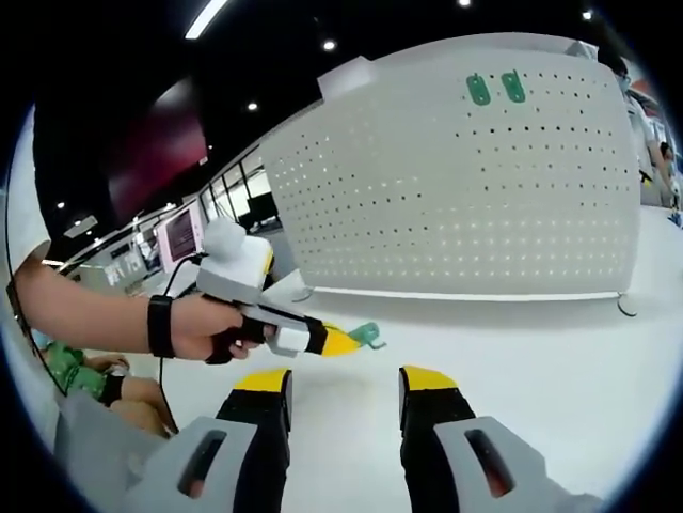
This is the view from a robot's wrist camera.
[INFO] nearest to cam (point (480, 385)|point (315, 212)): Point (480, 385)
[INFO] additional distance point (396, 95) beyond point (457, 97): 0.042 meters
[INFO] distance from camera to point (517, 157): 0.206 meters
[INFO] more distant of point (393, 88) / point (378, 447): Point (393, 88)
[INFO] 3D distance between point (378, 447) and point (480, 385): 0.127 meters
[INFO] straight-line distance point (393, 88) to point (457, 97): 0.094 meters
